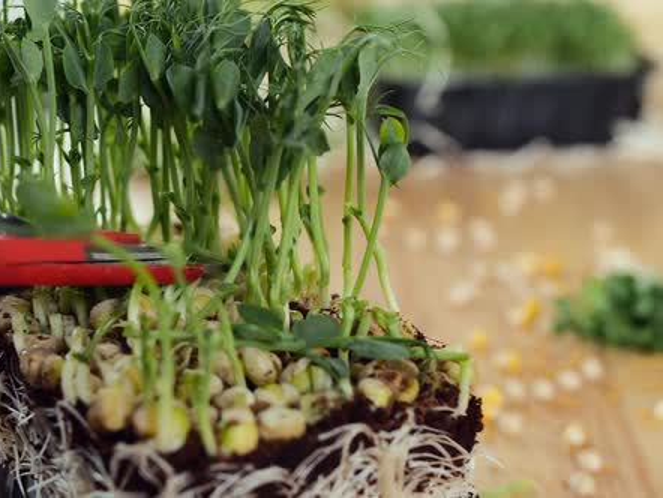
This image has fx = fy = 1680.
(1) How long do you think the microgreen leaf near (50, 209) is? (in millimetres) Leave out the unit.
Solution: 17
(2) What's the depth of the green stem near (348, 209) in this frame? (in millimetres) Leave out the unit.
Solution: 439
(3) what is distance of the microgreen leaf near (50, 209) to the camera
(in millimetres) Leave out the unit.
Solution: 342
